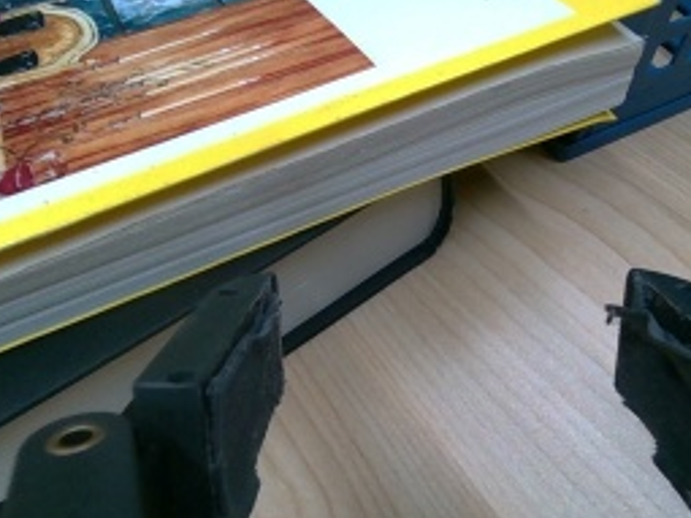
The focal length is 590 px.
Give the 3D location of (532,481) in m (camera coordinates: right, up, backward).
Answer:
(0.044, -0.052, -0.134)

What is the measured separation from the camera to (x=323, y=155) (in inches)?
4.62

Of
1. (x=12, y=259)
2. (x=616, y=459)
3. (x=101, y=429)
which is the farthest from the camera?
(x=616, y=459)

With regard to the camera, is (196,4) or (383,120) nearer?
(383,120)

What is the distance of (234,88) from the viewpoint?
122 mm

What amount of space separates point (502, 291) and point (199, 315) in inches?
4.03

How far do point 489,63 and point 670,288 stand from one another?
2.35 inches

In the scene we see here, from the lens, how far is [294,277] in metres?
0.142

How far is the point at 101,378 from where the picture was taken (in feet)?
0.406

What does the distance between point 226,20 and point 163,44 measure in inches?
0.62

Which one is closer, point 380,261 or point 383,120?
point 383,120

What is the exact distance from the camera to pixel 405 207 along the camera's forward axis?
153 mm

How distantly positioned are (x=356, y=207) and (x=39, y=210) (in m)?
0.061

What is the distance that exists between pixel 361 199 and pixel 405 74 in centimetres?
2.9

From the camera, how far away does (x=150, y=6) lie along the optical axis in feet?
0.495

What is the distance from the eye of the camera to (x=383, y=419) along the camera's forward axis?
145 millimetres

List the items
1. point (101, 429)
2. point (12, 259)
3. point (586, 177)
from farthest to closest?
point (586, 177) > point (12, 259) > point (101, 429)

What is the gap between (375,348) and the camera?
0.156 meters

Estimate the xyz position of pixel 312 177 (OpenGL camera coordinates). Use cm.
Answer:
(-0.6, 1.6, -12.1)

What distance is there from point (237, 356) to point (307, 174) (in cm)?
5.2

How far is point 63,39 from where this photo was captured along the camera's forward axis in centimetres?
14.4

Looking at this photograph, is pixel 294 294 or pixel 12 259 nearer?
pixel 12 259

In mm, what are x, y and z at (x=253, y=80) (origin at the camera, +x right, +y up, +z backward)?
(-19, 37, -124)
